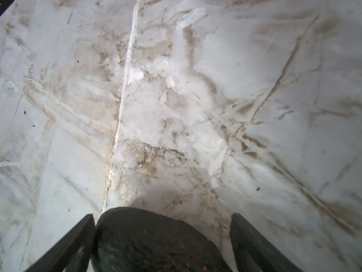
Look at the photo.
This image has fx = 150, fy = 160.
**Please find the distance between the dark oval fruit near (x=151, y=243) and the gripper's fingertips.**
0.6 in

